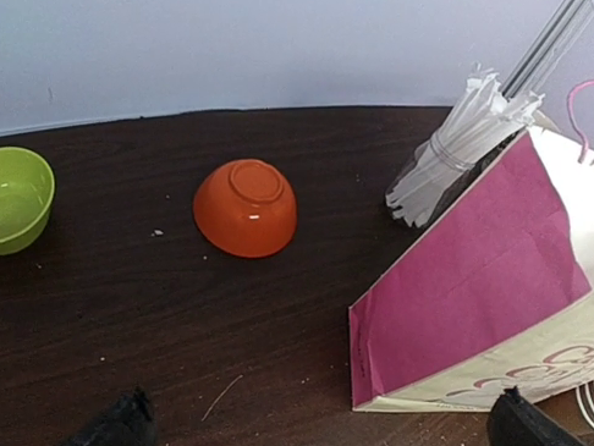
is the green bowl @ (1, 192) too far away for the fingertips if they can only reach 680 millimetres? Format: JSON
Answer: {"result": false}
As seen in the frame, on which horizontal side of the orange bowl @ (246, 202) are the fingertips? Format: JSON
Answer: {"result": "right"}
